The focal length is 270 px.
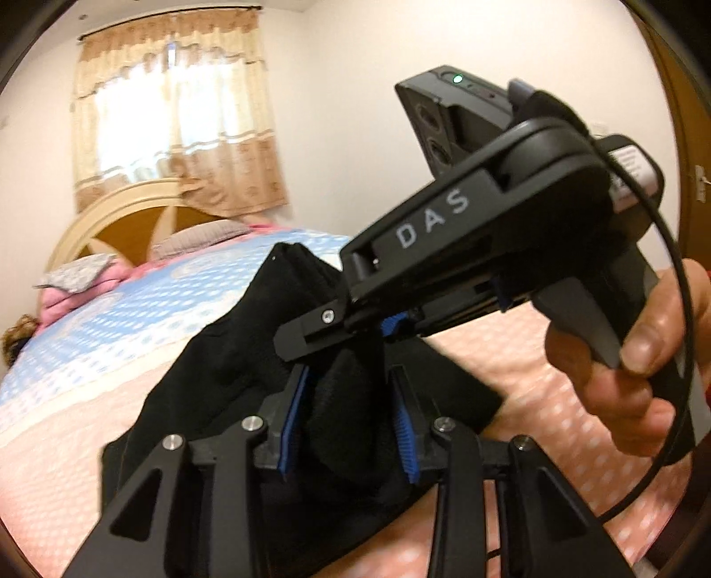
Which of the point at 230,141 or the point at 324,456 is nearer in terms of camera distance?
the point at 324,456

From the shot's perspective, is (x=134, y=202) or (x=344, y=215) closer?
(x=134, y=202)

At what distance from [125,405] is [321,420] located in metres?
0.369

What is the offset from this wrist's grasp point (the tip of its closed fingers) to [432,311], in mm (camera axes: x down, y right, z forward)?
(-31, 45, 7)

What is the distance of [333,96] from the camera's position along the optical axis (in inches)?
56.48

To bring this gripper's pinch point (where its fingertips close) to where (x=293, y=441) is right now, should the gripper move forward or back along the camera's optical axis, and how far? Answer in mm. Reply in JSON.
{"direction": "back", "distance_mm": 53}

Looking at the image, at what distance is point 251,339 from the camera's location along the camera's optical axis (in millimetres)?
129

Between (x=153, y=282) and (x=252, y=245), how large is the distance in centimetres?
46.1

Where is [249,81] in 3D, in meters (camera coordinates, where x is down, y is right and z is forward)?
(-1.622, -0.709, 1.405)

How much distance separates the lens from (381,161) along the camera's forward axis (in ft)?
4.931

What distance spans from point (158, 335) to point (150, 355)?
8.8 centimetres

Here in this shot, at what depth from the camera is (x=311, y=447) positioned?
0.091 metres

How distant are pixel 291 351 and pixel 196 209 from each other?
1.817 m

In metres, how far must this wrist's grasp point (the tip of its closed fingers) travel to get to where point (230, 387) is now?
0.067

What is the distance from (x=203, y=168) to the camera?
1.494m

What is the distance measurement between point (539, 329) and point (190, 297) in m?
0.755

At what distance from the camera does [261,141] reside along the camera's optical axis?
5.392ft

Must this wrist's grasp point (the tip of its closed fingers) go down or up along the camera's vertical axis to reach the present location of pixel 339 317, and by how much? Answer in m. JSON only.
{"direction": "up", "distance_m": 0.031}

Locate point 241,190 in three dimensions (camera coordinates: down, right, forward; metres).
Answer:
(-0.778, -0.720, 1.669)

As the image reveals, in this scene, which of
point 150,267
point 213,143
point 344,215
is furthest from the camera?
point 344,215

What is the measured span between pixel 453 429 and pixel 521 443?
0.077 feet

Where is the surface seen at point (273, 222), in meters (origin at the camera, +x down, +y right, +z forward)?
(-0.608, -0.548, 1.933)

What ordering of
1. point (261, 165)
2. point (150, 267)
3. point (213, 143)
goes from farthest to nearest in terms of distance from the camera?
point (261, 165) → point (213, 143) → point (150, 267)

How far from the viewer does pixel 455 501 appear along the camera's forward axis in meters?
0.048

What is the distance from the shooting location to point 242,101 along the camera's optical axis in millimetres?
1444

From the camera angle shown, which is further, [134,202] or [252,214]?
[252,214]

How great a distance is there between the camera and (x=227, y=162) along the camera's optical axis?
5.122 ft
